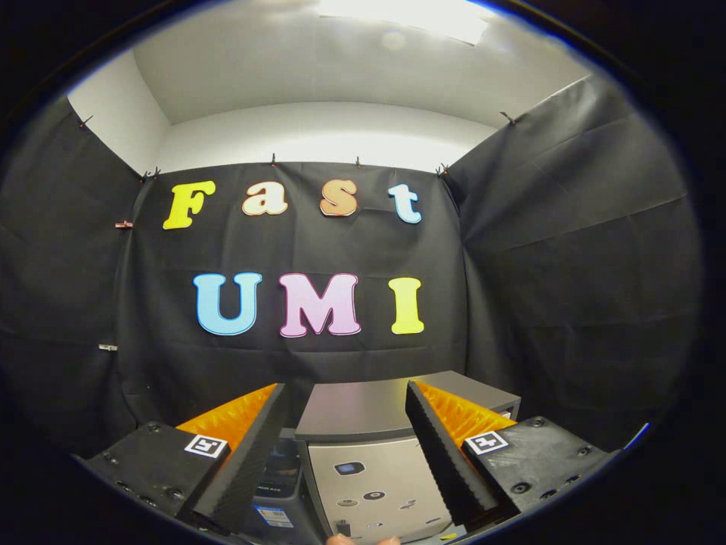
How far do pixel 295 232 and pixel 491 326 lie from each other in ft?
3.500

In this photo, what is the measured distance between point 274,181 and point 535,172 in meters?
1.284

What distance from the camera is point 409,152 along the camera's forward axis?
5.059 feet

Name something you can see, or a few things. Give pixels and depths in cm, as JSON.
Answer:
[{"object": "washer", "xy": [378, 454], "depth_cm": 27.8}]

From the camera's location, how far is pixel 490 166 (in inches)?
39.22

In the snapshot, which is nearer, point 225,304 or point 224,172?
point 225,304

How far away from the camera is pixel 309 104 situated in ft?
5.280

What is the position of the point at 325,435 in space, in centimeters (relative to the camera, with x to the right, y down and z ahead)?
(-4.9, 26.5, 27.6)

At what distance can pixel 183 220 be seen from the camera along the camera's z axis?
3.350 ft

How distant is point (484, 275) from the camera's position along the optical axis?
1.122 metres

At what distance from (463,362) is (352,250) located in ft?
2.780

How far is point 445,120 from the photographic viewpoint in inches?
72.66

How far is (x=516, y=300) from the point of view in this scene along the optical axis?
2.978 feet

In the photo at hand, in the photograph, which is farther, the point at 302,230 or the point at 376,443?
the point at 302,230

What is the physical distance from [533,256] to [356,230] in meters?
0.841

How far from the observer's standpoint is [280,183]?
1232 millimetres

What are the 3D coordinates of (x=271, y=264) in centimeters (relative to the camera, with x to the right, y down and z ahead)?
(-41.5, -4.4, 106.9)
